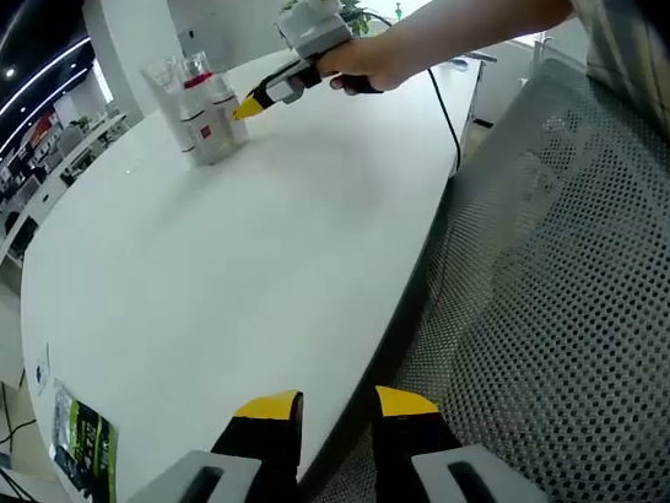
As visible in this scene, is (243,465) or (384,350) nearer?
(243,465)

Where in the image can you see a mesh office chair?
(566, 333)

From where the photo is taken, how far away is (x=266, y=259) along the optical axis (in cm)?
20.8

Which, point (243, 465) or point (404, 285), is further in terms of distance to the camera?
point (404, 285)

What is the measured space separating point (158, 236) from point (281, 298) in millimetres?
187

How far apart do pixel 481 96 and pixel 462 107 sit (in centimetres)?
201.7

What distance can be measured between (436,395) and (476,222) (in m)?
0.129

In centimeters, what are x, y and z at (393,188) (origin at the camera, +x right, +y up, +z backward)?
(5.7, 6.2, -24.5)

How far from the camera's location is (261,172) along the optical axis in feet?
0.956

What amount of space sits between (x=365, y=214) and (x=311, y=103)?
320 mm

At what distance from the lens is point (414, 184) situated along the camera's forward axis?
247 millimetres

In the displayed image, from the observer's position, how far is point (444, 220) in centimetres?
22.4

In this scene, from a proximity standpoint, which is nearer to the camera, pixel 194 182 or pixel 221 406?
pixel 221 406

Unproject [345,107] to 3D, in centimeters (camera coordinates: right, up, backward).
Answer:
(1.8, 24.6, -39.2)

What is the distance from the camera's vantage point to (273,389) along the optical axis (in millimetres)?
144

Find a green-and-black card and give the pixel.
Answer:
[82,436]

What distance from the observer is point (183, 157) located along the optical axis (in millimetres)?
371

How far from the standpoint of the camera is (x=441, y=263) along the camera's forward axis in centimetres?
19.3

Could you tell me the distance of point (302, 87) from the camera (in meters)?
0.266
